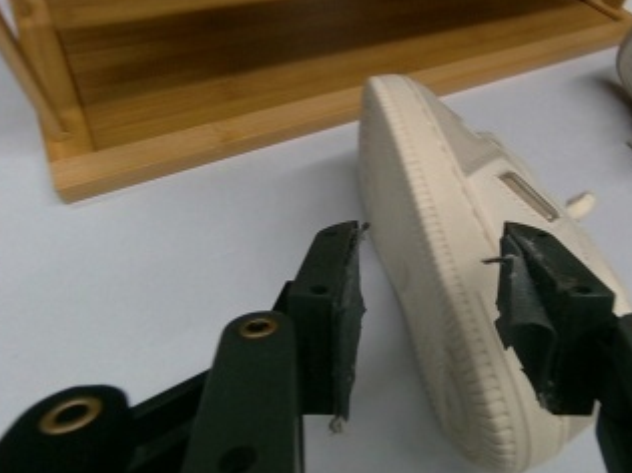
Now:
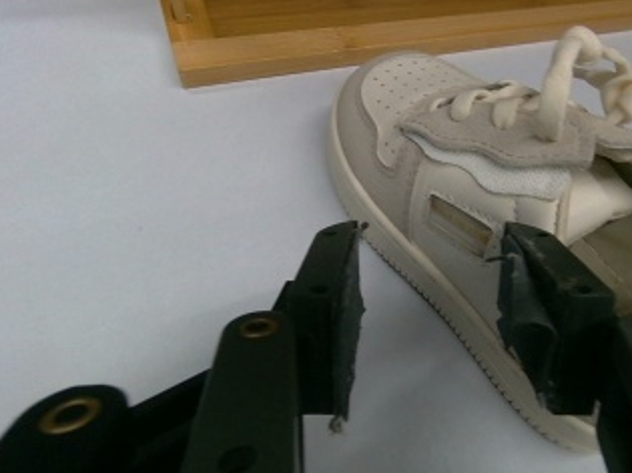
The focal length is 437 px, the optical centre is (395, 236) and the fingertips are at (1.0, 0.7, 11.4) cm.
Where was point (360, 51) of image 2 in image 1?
[237, 142]
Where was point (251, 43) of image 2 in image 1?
[129, 151]
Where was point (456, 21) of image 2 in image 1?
[329, 98]
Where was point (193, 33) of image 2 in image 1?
[72, 148]
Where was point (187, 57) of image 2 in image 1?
[65, 174]
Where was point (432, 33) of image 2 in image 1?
[306, 114]
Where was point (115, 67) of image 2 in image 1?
out of view
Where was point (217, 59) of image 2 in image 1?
[95, 172]
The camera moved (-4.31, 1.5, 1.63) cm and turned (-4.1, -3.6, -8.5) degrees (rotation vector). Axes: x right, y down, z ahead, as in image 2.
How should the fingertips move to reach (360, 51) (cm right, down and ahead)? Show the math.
In image 1: (237, 142)
Lens distortion: small
With the camera's turn undone = (237, 142) rotated by (4.1, 3.6, 8.5) degrees = (282, 90)
Disparity in x = 282 - 360 = -78 px
Pixels from centre = 282 - 395 = -113 px
Depth = (focal length · move right - pixels from centre · move ahead) / disparity = (437 · (-4.31) - (-113) · 1.63) / (-78) = (-1883.47 - (-184.19)) / (-78) = -1699.28 / (-78) = 21.8 cm
Right of the camera = (x - centre x) · depth / focal length = (360 - 395) · 21.8 / 437 = -1.7 cm
Down from the camera = (y - centre y) · depth / focal length = (51 - 236) · 21.8 / 437 = -9.2 cm
Offset = (right, down, depth) - fingertips = (-1.7, -9.2, 21.8) - (1.0, 0.7, 11.4) = (-2.7, -9.9, 10.4) cm
Between the fingers? no
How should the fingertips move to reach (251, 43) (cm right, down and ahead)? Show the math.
In image 1: (129, 151)
Lens distortion: small
With the camera's turn undone = (129, 151) rotated by (4.1, 3.6, 8.5) degrees = (178, 86)
Disparity in x = 178 - 251 = -73 px
Pixels from centre = 178 - 395 = -217 px
Depth = (focal length · move right - pixels from centre · move ahead) / disparity = (437 · (-4.31) - (-217) · 1.63) / (-73) = (-1883.47 - (-353.71)) / (-73) = -1529.76 / (-73) = 21.0 cm
Right of the camera = (x - centre x) · depth / focal length = (251 - 395) · 21.0 / 437 = -6.9 cm
Down from the camera = (y - centre y) · depth / focal length = (43 - 236) · 21.0 / 437 = -9.3 cm
Offset = (right, down, depth) - fingertips = (-6.9, -9.3, 21.0) - (1.0, 0.7, 11.4) = (-7.9, -10.0, 9.6) cm
Between the fingers? no
